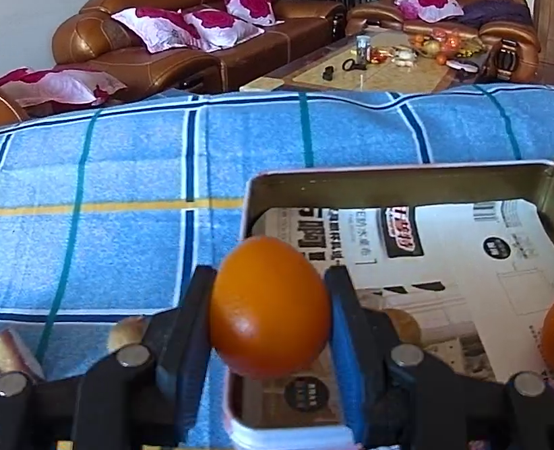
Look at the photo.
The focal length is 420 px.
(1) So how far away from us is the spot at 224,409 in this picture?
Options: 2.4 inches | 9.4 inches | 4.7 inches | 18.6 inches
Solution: 4.7 inches
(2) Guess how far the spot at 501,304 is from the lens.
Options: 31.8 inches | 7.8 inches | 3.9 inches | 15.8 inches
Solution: 7.8 inches
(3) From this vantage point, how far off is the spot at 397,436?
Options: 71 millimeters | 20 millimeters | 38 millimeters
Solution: 71 millimeters
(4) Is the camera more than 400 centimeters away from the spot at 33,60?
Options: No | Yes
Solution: No
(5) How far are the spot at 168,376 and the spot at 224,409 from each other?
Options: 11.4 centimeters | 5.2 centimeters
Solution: 5.2 centimeters
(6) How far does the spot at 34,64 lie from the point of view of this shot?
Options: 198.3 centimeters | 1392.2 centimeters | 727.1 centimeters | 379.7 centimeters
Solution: 198.3 centimeters
